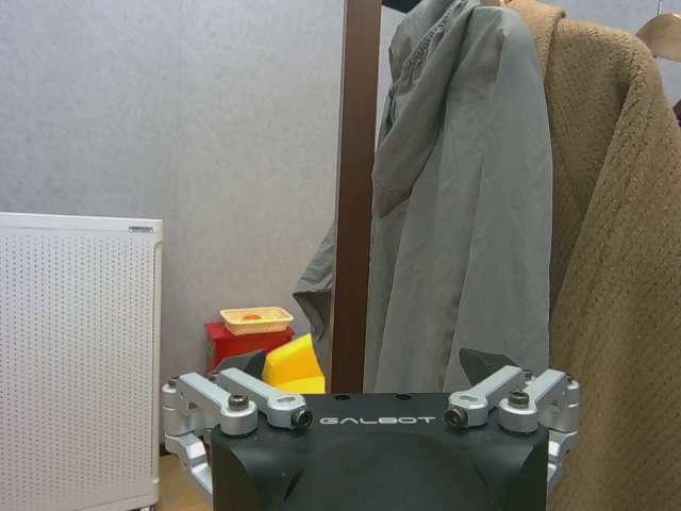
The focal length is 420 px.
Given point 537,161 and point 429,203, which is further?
point 429,203

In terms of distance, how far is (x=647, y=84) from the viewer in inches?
9.74

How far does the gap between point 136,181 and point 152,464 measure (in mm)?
1054

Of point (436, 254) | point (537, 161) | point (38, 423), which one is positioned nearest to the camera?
point (537, 161)

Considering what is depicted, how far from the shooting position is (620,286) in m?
0.24

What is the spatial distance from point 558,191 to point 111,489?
160.2 cm

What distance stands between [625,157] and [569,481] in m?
0.20

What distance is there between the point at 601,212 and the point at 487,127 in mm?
85

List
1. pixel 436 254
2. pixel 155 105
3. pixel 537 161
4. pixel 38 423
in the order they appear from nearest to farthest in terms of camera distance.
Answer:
1. pixel 537 161
2. pixel 436 254
3. pixel 38 423
4. pixel 155 105

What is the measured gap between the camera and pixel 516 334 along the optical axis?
215mm

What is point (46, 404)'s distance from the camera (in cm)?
123.4

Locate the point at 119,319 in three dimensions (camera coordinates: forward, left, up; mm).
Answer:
(1303, 695, -180)

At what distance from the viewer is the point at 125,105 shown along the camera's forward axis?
1610 mm

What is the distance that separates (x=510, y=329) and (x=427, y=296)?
11.9cm

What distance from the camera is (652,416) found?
9.38 inches

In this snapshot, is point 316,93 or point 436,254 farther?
point 316,93

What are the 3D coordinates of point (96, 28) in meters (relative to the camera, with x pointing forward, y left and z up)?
(1.531, 0.905, 0.859)

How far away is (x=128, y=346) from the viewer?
52.17 inches

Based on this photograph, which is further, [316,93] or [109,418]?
[316,93]

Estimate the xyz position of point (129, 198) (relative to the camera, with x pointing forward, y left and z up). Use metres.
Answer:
(1.674, 0.854, 0.254)

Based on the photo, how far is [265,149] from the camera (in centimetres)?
189.7

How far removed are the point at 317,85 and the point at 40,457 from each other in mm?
1769

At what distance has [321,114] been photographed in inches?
78.98
